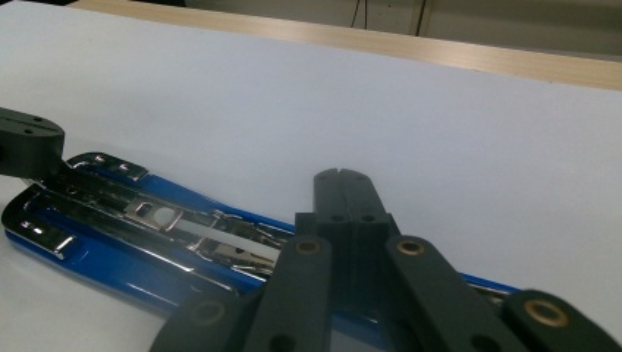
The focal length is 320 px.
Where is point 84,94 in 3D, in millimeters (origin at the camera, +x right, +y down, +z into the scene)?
(-174, -62, 244)

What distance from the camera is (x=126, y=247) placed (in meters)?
0.129

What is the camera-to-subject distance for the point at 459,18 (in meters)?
1.211

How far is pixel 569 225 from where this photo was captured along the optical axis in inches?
5.99

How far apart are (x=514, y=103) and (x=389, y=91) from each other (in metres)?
0.087

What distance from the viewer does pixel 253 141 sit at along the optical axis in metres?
0.200

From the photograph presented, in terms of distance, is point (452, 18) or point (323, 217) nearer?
point (323, 217)

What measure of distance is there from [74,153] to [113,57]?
0.132 m

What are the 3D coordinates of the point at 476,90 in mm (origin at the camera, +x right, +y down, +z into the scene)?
(123, -63, 235)

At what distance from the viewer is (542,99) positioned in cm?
22.7

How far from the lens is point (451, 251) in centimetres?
14.4

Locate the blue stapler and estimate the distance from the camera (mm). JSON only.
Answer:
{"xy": [110, 257], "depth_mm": 132}

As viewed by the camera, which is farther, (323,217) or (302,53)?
(302,53)

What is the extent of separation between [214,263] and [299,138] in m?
0.117

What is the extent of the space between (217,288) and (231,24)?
368mm

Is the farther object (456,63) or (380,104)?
(456,63)

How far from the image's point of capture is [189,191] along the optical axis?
0.512 feet

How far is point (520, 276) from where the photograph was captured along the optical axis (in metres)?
0.135
